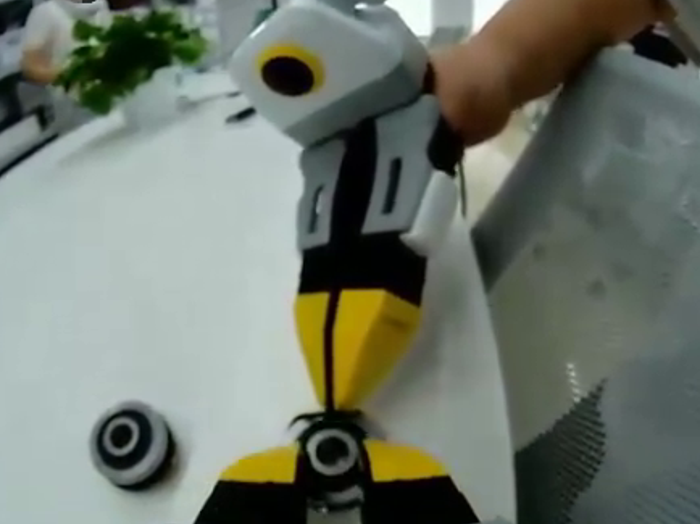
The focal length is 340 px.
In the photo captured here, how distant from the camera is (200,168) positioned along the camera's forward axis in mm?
383

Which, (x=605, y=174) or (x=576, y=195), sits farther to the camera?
(x=576, y=195)

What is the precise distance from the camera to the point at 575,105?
187 mm

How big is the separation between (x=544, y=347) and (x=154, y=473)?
0.223 m

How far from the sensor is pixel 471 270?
0.230m

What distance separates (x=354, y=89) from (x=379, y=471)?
0.450 feet

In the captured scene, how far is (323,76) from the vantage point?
12.4 cm

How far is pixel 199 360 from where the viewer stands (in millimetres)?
168

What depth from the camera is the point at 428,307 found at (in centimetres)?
20.2

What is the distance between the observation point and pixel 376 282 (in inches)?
4.79

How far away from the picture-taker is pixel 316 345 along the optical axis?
130 millimetres

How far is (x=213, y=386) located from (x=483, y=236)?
229mm

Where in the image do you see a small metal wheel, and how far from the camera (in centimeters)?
(333,452), 11.7 centimeters

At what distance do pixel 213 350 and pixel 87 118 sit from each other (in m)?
2.274

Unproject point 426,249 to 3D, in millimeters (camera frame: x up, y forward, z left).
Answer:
(5, 123, -28)

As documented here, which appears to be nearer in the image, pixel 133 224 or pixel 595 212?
pixel 595 212

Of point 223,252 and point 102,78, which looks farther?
point 102,78

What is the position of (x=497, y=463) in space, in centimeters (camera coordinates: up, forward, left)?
(-8.8, 12.4, -6.9)
